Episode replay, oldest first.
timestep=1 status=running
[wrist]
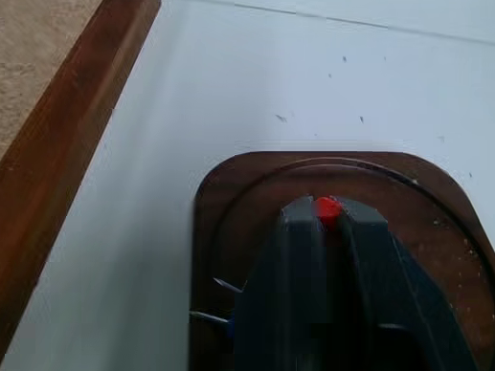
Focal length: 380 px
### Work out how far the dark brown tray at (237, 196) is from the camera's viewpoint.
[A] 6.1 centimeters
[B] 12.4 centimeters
B

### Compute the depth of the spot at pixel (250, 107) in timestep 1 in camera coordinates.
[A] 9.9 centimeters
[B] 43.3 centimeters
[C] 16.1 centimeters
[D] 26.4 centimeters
C

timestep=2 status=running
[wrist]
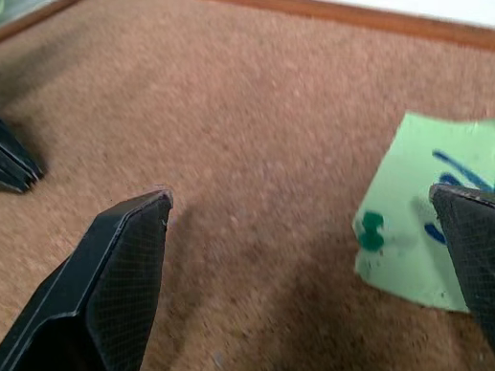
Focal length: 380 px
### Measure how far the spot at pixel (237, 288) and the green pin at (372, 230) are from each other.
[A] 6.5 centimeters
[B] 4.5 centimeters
B

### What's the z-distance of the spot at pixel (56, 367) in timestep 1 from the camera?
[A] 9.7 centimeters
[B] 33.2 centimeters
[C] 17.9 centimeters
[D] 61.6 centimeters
A

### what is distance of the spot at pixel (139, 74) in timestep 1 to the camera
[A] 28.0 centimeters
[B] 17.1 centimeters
B

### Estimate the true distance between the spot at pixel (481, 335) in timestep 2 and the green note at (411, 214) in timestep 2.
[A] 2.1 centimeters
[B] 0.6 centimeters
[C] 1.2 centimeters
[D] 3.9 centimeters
D

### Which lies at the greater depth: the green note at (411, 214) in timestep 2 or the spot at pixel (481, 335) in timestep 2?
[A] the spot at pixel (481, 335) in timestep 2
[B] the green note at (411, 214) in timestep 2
B

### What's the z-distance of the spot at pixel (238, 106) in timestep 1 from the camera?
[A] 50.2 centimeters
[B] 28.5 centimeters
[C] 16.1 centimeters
C

